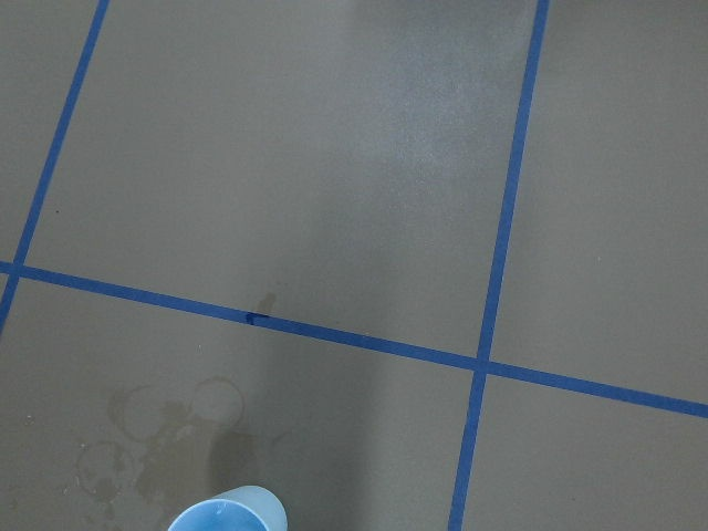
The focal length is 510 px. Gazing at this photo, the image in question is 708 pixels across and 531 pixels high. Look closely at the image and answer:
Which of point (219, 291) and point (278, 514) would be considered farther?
point (219, 291)

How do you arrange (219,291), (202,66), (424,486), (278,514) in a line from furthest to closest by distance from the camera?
(202,66)
(219,291)
(424,486)
(278,514)

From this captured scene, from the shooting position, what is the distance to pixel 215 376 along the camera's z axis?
414mm

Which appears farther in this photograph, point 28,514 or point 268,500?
point 28,514

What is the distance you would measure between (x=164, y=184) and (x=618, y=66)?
407 mm

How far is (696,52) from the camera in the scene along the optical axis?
440 mm

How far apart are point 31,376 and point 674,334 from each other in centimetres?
52.1

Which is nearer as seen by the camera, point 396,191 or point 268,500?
point 268,500

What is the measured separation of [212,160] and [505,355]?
0.295m

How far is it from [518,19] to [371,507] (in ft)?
1.412

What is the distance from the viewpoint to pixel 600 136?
0.432 meters

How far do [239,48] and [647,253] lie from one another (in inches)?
15.46

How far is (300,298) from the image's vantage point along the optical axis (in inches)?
16.59

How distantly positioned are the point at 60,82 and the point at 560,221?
0.459 m

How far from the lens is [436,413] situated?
40.2 cm

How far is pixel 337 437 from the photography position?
40.2cm

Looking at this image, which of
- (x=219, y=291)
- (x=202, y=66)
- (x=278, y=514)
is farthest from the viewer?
(x=202, y=66)

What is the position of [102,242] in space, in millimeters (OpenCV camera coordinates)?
(-216, -18, 437)

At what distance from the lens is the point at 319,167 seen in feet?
1.441

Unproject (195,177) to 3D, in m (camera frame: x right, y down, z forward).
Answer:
(-0.138, -0.075, 0.443)

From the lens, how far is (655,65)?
440 mm

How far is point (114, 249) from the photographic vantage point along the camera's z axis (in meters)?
0.436

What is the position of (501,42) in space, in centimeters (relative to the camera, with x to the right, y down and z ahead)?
(13.0, -19.5, 45.0)
